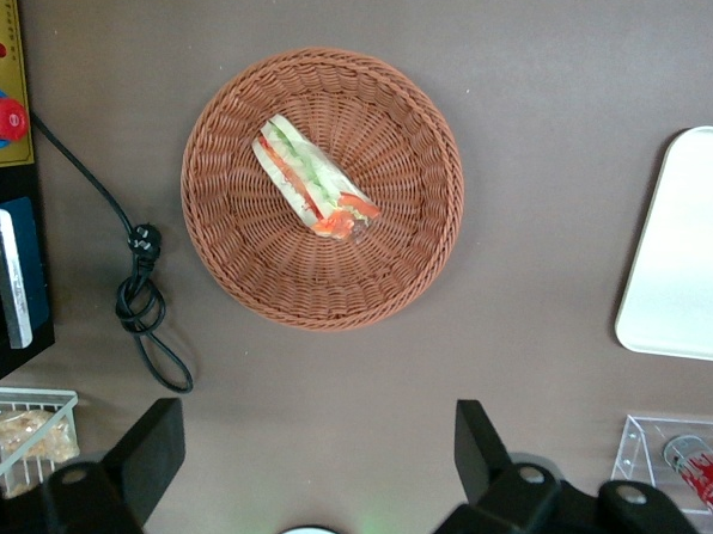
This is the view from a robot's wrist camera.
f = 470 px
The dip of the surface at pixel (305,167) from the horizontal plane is 47 deg.
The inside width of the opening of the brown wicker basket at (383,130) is 27.2 centimetres.
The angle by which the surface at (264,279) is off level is 56 deg.
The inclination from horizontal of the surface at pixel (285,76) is 60 deg.
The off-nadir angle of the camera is 18 deg.
